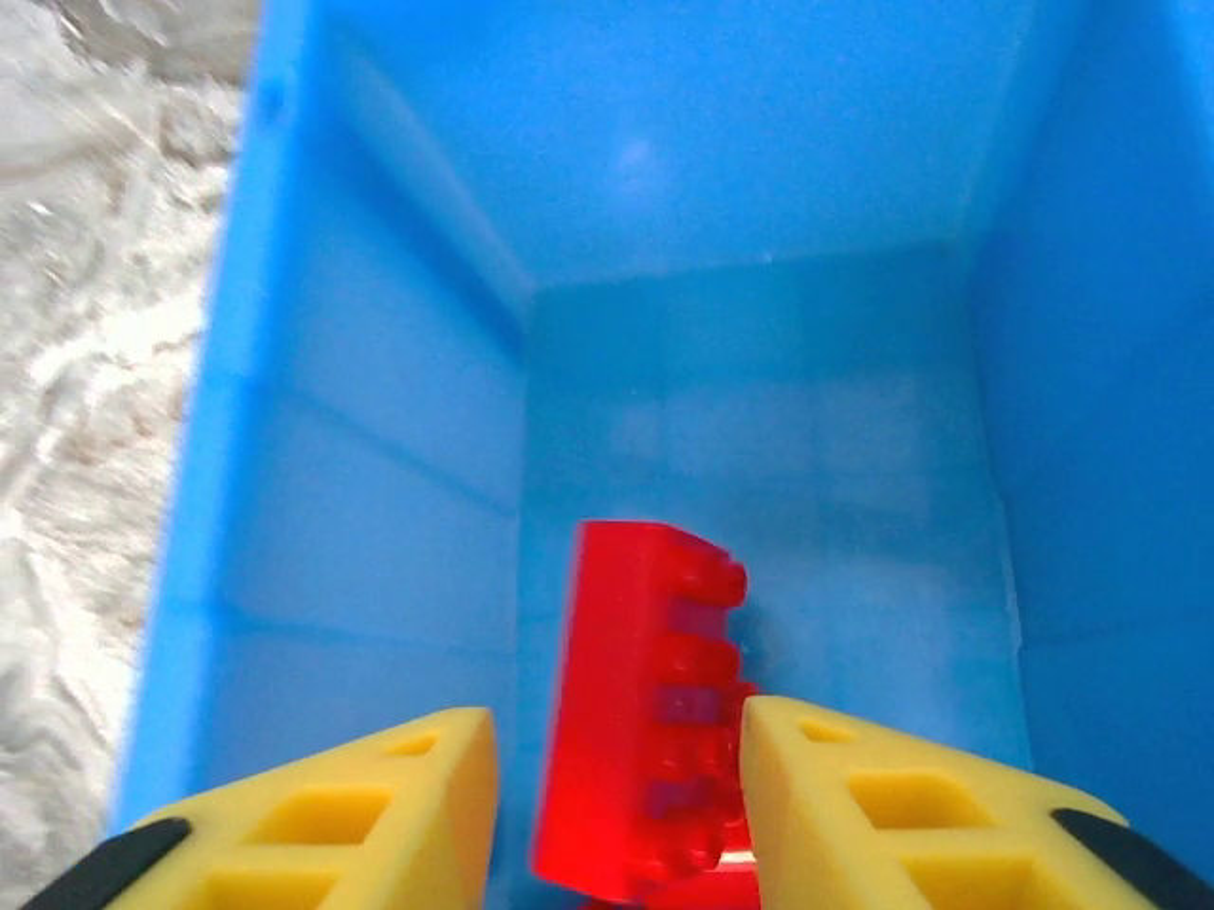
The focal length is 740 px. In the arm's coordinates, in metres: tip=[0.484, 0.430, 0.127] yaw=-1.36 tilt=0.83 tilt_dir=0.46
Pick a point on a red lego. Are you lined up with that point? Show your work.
Red lego: pixel (642, 814)
Going straight down, the gripper lands at: (684, 733)
Gap right in the picture: about -0.007 m
Gap up in the picture: about -0.013 m
Picture right, in the arm's axes = (cos(yaw), sin(yaw)) = (cos(-1.36), sin(-1.36)) = (0.209, -0.978)
Picture up, in the arm's axes = (-sin(yaw), cos(yaw)) = (0.978, 0.209)
Move = gap right * picture right + gap up * picture up = -0.007 * (0.209, -0.978) + (-0.013) * (0.978, 0.209) = (-0.014, 0.004) m
New position = tip + move = (0.484, 0.430) + (-0.014, 0.004) = (0.470, 0.434) m
Distance to move = sqrt((-0.014)^2 + 0.004^2) = 0.015 m
Lined up (within 0.02 m)? 0.015 < 0.02, so yes
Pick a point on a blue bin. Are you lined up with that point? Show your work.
Blue bin: pixel (831, 289)
Going straight down, the gripper lands at: (684, 733)
Gap right in the picture: about 0.039 m
Gap up in the picture: about 0.116 m
Picture right, in the arm's axes = (cos(yaw), sin(yaw)) = (cos(-1.36), sin(-1.36)) = (0.209, -0.978)
Picture up, in the arm's axes = (-sin(yaw), cos(yaw)) = (0.978, 0.209)
Move = gap right * picture right + gap up * picture up = 0.039 * (0.209, -0.978) + 0.116 * (0.978, 0.209) = (0.122, -0.014) m
New position = tip + move = (0.484, 0.430) + (0.122, -0.014) = (0.606, 0.416) m
Distance to move = sqrt(0.122^2 + (-0.014)^2) = 0.123 m
Lined up (within 0.02 m)? 0.123 >= 0.02, so no
